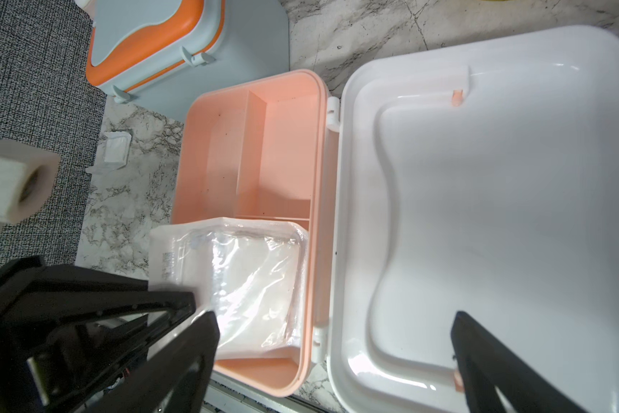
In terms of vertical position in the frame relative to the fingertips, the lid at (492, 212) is further up.
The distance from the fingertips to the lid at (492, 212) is 12.6 centimetres.
